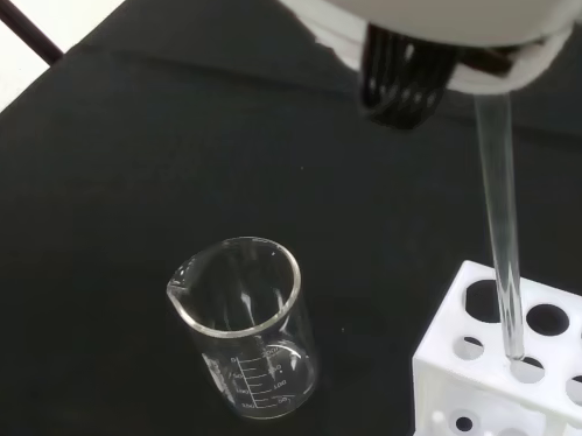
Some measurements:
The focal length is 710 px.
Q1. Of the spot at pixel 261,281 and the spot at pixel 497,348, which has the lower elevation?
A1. spot at pixel 261,281

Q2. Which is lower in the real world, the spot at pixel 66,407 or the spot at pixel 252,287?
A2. spot at pixel 66,407

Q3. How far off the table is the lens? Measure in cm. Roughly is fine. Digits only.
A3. 39

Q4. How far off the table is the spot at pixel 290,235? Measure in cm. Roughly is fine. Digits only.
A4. 0

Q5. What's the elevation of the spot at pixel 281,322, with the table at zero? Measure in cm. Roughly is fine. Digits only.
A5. 9

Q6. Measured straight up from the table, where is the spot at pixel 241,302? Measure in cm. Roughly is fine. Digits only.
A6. 5

